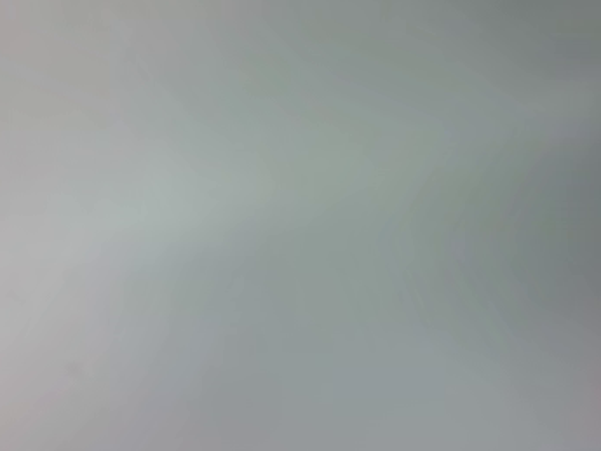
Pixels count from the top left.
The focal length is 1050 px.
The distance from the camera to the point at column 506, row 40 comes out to 28.4 cm.
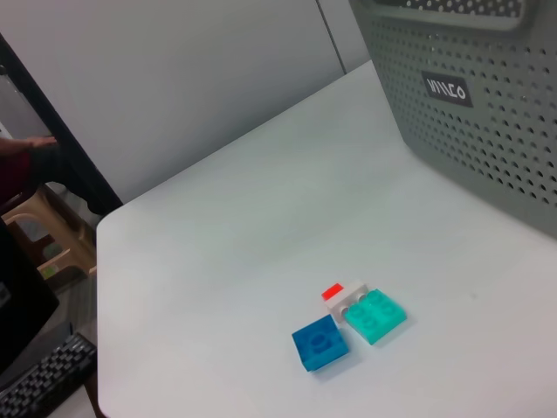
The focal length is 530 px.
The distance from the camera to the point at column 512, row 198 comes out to 36.7 cm.
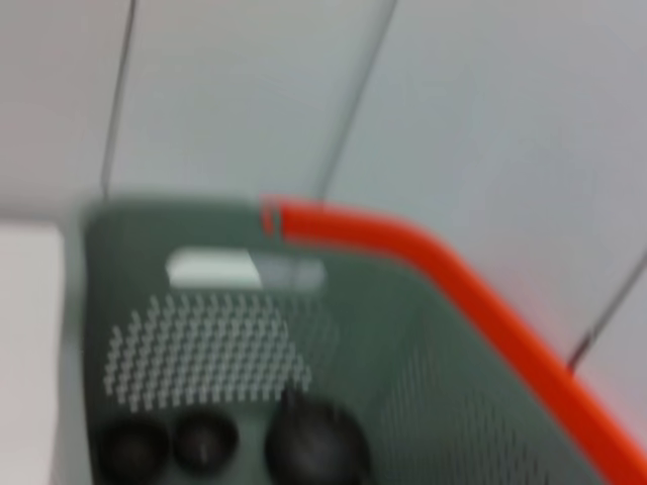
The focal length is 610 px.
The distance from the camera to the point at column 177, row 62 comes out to 57.6 cm.
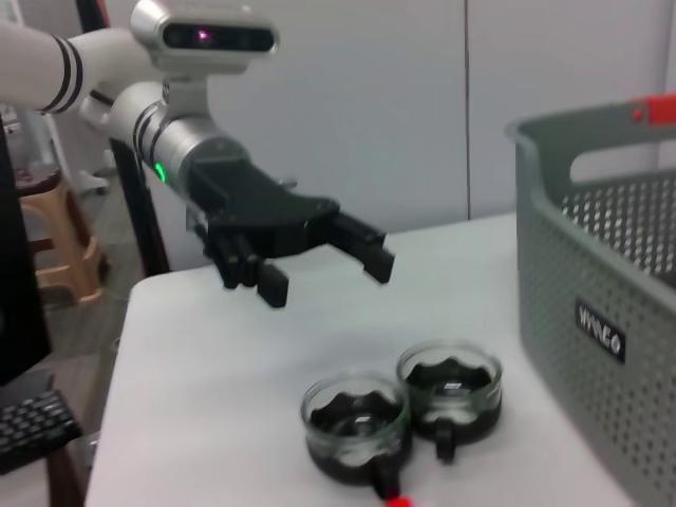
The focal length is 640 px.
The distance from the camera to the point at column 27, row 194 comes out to 228.6 cm.
